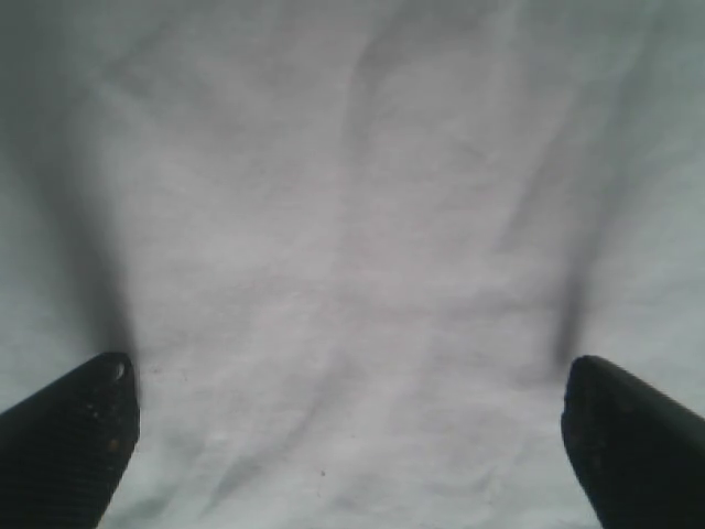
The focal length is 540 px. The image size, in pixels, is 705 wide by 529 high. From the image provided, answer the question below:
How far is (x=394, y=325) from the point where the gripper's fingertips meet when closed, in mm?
18

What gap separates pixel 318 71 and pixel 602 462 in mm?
95

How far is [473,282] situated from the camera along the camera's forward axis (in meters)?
0.13

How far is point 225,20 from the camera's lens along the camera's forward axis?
0.355 feet

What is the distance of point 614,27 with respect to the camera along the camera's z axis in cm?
11.1

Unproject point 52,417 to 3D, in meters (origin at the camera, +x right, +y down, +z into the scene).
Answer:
(-0.048, 0.028, 0.088)

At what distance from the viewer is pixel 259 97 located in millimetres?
112

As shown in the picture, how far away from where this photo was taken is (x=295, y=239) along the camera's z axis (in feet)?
0.40

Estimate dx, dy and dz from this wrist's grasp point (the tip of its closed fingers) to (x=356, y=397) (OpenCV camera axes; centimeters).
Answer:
(0.2, 0.6, 1.2)

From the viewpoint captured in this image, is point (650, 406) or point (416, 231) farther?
point (416, 231)

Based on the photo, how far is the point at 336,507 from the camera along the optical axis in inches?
5.53

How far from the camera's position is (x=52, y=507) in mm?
89

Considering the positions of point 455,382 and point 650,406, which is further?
point 455,382

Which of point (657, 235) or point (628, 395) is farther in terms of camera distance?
point (657, 235)

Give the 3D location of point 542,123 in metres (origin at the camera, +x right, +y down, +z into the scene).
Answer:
(0.041, -0.025, 0.116)

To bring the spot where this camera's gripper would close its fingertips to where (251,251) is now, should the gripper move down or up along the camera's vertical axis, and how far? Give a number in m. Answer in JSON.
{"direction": "up", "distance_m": 0.030}

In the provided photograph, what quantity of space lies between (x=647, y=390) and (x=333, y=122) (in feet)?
0.26

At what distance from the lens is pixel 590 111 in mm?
116

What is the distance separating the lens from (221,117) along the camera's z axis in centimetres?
11.3

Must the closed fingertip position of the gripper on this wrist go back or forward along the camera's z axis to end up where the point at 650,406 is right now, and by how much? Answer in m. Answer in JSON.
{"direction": "back", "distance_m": 0.026}

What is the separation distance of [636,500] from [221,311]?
0.293 ft

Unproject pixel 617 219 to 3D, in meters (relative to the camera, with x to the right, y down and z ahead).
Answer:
(0.060, -0.005, 0.123)

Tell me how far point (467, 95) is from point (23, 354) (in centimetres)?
11.5

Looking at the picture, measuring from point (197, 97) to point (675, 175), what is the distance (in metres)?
0.10

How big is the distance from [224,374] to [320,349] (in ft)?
0.08
